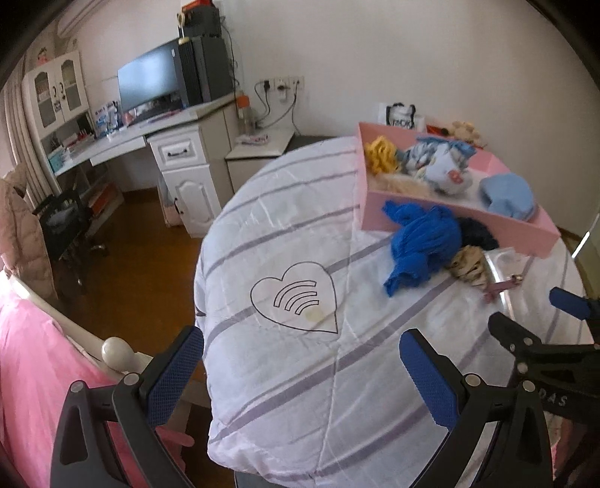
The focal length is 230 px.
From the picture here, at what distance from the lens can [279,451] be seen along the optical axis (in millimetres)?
124

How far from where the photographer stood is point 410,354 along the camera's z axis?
0.095 metres

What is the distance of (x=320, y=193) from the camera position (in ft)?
0.891

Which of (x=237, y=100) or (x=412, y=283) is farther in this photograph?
(x=237, y=100)

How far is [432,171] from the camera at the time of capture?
0.849 feet

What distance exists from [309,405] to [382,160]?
0.303 m

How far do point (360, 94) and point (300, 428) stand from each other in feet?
5.007

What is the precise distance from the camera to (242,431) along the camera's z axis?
0.445 ft

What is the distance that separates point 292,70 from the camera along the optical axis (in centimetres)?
104.4

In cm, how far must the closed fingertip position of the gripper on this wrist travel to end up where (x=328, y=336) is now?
5.3

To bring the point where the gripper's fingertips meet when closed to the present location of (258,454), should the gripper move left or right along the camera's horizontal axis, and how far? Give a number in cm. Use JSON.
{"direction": "left", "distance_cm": 3.1}

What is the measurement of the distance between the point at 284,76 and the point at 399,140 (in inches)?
45.49

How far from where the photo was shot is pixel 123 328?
950 mm

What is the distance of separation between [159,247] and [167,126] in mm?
794

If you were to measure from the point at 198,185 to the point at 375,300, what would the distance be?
116.7cm

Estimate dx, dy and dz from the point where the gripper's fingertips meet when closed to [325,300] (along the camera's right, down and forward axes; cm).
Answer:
(1.8, -0.4, 6.3)

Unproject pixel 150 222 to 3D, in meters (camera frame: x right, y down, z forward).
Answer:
(-1.184, -0.320, 1.533)

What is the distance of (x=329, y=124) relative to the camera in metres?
1.293

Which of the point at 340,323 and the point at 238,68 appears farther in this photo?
the point at 238,68

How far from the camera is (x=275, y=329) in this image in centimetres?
18.2

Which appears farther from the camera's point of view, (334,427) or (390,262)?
(390,262)

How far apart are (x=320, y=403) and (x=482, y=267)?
193mm

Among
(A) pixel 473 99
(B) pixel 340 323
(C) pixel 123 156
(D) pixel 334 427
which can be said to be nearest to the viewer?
(D) pixel 334 427

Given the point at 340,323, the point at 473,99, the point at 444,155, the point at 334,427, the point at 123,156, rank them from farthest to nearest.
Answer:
the point at 123,156
the point at 473,99
the point at 444,155
the point at 340,323
the point at 334,427

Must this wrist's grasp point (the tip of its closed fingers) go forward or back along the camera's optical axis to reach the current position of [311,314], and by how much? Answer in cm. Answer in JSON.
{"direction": "forward", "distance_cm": 5.7}

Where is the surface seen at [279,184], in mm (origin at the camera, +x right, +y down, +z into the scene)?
(-31, -100, 287)

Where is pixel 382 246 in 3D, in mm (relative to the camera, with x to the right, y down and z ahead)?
(74, -16, 213)
